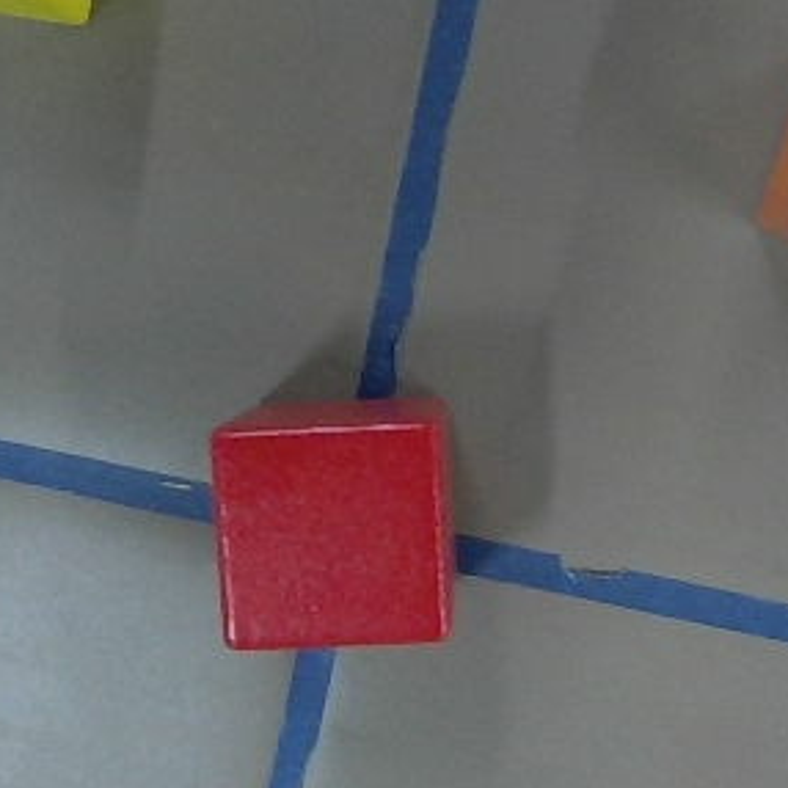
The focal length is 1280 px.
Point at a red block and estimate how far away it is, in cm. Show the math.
Location: (337, 533)
Edge pixels: (218, 530), (449, 519)
Span in the image = √((449 − 218)² + (530 − 519)²) = 231 px
Physical span ≈ 4.9 cm
Depth = focal length × physical span ÷ span in the image = 1280 × 4.9 ÷ 231 = 27.2 cm
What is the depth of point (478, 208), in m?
0.31
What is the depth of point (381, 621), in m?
0.27
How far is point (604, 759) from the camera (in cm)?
32.9
